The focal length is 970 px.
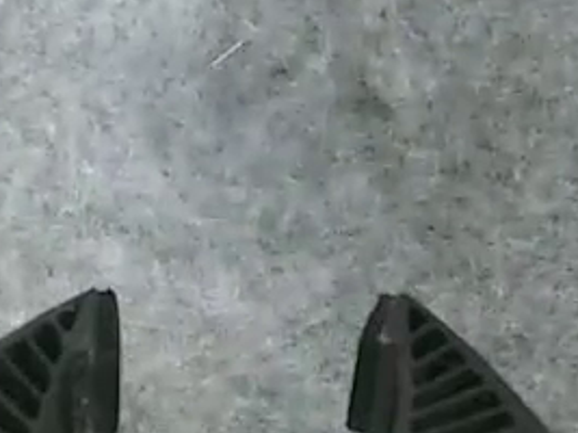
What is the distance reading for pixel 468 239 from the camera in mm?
183

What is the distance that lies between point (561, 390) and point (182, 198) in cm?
7.8

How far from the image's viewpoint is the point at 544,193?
18.4 centimetres

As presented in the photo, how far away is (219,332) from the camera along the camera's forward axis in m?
0.179

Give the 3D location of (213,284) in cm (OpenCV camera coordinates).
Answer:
(-1.4, 1.2, 17.9)

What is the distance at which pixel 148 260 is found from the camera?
0.177 metres

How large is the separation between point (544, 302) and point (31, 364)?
0.345ft

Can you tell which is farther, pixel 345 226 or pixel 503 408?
pixel 345 226

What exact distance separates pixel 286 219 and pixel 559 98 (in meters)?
0.055

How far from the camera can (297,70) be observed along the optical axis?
17.9 centimetres

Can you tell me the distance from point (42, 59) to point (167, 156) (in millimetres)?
29

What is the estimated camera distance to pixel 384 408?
0.398 feet

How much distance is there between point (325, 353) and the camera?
18.1 cm

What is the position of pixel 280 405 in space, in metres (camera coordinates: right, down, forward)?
(-0.002, 0.035, 0.181)

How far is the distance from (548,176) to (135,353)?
0.270 ft

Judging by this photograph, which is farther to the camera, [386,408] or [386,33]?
[386,33]

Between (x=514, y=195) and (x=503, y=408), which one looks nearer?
(x=503, y=408)

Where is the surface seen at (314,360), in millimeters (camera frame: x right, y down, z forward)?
(5, 26, 181)

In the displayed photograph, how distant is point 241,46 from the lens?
0.178 meters

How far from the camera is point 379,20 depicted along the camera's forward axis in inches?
7.07
